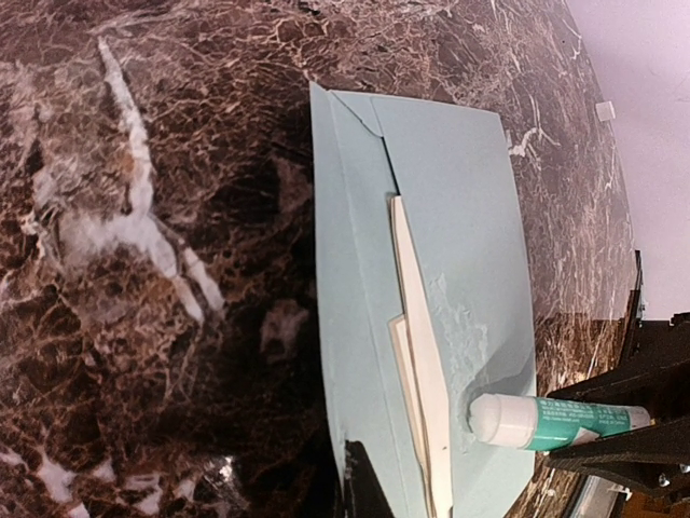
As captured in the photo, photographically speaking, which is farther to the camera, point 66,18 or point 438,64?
point 438,64

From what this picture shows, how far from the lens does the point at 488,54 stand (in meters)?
0.173

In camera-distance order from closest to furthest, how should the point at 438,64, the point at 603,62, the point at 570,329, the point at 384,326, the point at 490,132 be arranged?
the point at 384,326 → the point at 438,64 → the point at 490,132 → the point at 570,329 → the point at 603,62

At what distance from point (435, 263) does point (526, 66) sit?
7.44 inches

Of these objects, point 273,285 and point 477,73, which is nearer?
point 273,285

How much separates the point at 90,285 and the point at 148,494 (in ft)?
0.160

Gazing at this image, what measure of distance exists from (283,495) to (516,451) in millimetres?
147

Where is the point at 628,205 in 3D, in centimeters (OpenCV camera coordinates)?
(47.5, -8.9, 46.8)

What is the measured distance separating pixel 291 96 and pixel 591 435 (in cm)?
16.6

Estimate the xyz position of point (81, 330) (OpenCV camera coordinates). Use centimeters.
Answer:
(-5.1, 1.4, 6.1)

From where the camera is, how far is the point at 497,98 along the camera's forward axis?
0.563ft

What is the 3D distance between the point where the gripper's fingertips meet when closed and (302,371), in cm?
2.8

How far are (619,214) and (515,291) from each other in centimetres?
38.8

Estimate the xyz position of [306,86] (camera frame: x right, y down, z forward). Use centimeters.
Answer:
(-0.8, -4.9, 9.7)

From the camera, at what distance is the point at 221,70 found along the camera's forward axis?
8.2 centimetres

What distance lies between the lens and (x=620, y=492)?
549 mm

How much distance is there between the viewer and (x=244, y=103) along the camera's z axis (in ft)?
0.281

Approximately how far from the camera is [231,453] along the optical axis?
79 millimetres

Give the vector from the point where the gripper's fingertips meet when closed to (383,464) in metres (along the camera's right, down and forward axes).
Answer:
(0.013, 0.012, 0.015)

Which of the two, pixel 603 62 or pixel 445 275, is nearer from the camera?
pixel 445 275

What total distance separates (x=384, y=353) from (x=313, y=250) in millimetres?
38

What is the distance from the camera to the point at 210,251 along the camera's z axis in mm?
80

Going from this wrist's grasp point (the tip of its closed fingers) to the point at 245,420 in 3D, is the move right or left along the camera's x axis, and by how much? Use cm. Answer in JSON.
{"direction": "left", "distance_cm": 2.4}

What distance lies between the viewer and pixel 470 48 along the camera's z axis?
160 mm

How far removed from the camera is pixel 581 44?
1.283 feet

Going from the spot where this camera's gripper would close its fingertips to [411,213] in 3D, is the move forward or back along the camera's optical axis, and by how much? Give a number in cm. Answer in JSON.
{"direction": "forward", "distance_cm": 2.6}

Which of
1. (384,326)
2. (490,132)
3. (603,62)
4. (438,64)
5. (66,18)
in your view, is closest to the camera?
(66,18)
